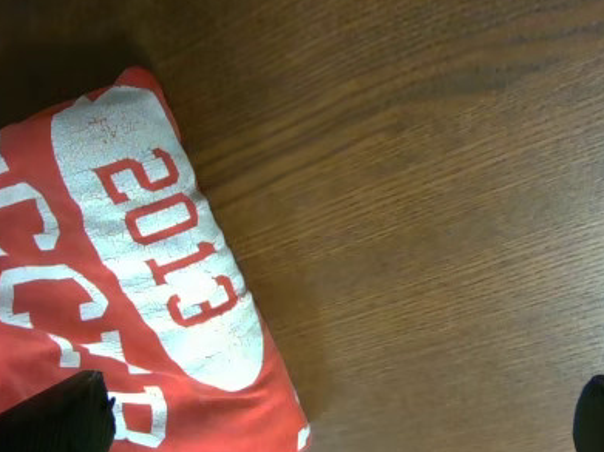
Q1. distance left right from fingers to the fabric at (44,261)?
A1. 4.9 inches left

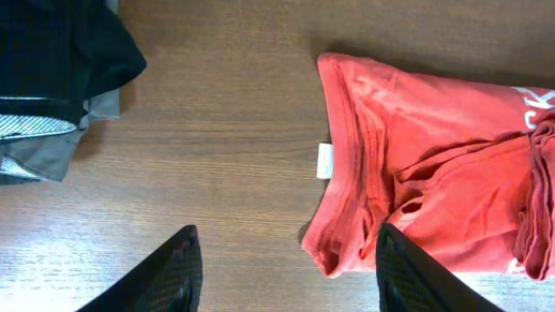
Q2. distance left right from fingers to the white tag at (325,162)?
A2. 1.3 inches right

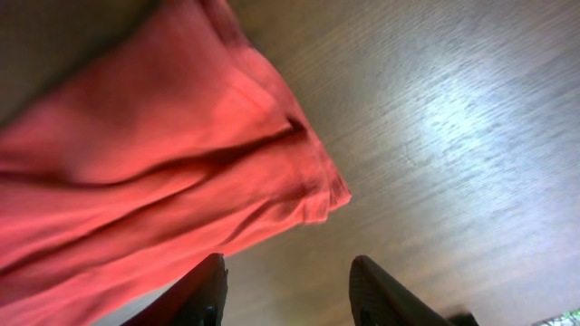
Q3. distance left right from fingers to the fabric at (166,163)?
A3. 2.8 inches left

